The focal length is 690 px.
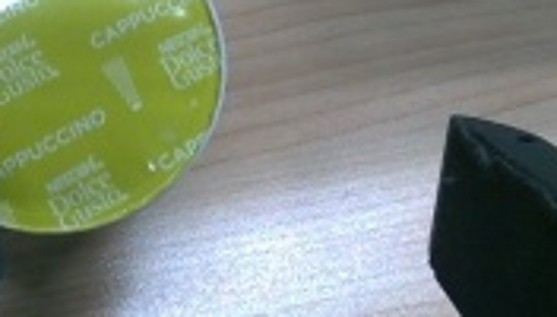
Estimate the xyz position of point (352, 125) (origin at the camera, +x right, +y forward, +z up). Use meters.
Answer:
(0.017, 0.169, 0.008)

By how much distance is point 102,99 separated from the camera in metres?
0.099

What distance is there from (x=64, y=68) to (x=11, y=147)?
0.014 m

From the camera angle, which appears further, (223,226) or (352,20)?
(352,20)

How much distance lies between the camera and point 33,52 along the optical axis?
95 mm

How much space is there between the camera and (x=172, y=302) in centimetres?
12.6

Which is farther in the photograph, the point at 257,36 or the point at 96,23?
the point at 257,36

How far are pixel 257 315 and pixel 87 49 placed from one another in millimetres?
62

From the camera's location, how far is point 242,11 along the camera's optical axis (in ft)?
0.581

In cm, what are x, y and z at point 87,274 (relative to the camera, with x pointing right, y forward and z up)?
(-3.5, 12.3, -2.1)

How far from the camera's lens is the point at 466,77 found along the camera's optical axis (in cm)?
19.4

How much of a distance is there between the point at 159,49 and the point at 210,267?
5.0 centimetres

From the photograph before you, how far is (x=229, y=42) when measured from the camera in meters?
0.169

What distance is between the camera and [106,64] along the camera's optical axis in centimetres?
9.8

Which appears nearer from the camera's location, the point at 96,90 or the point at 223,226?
the point at 96,90

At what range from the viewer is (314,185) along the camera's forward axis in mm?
154

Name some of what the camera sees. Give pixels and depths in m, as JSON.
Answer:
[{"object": "green pod", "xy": [58, 68], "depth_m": 0.096}]
